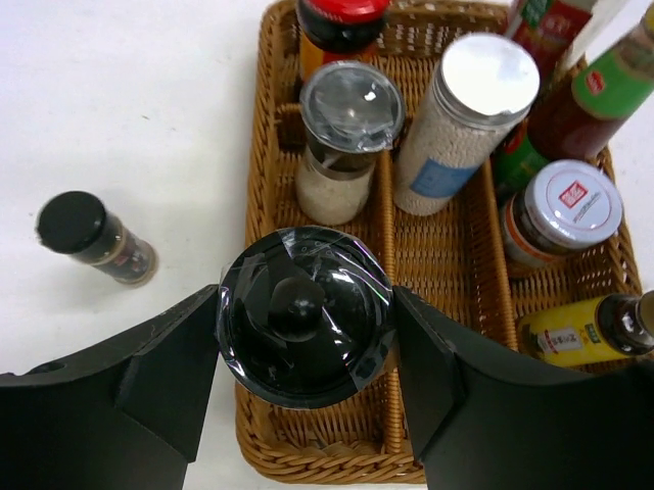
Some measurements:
In this image, the depth of the spot at pixel column 485, row 173 is roughly 0.320 m.
The spot at pixel column 482, row 328 and the spot at pixel column 485, row 173 sit about 0.125 m from each other.
The spot at pixel column 103, row 89 has a depth from the camera of 0.390 m.
From the look of it, the spot at pixel column 275, row 427 is 0.297 m from the camera.
The distance separating the spot at pixel column 538, row 44 and the spot at pixel column 275, row 427 is roughly 0.332 m.
The estimated distance from the spot at pixel column 221, row 335 to the spot at pixel column 494, row 243 is 0.242 m.
From the look of it, the spot at pixel column 538, row 44 is 0.272 m from the camera.
The distance from the camera to the spot at pixel column 221, row 335 is 0.129 m.
